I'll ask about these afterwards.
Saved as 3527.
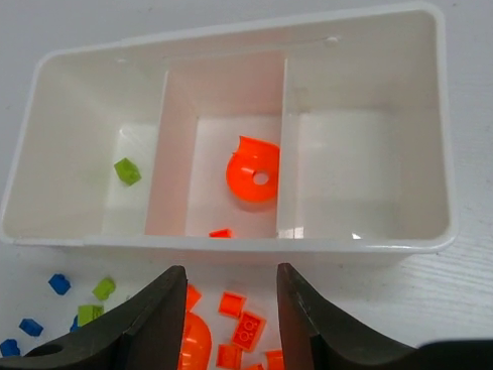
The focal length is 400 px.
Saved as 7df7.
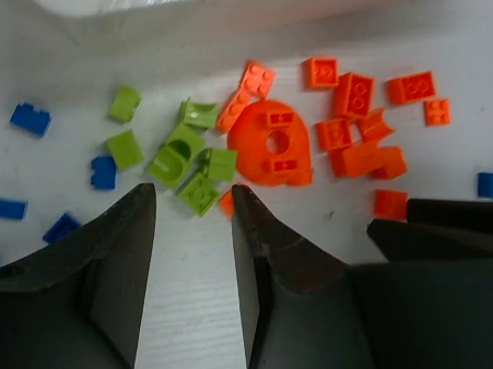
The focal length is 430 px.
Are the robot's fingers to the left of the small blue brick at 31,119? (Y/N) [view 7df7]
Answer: N
